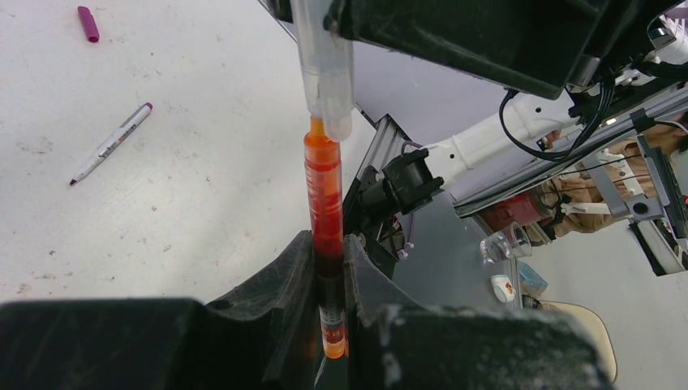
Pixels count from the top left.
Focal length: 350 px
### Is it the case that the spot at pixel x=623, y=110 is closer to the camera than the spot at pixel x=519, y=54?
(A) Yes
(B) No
B

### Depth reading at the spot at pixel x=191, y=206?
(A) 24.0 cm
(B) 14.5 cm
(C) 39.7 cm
C

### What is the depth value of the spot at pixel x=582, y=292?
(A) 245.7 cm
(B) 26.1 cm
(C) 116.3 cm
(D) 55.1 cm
A

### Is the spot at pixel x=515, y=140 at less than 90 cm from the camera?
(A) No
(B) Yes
B

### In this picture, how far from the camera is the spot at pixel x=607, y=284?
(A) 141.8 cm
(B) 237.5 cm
B

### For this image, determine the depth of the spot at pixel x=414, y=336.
3.2 cm.

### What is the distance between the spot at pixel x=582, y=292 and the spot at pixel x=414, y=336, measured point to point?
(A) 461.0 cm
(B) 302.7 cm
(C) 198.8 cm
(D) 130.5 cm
B

